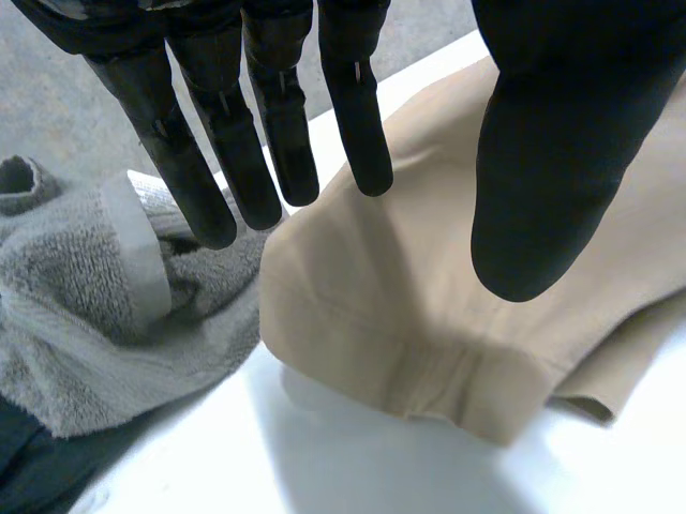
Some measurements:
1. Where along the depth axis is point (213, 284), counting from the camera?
28.9 cm.
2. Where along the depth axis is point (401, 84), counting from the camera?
70.4 cm.
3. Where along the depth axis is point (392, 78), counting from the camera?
77.0 cm.
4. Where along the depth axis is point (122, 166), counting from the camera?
67.6 cm.
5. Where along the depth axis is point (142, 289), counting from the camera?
24.4 cm.
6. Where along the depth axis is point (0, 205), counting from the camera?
29.3 cm.
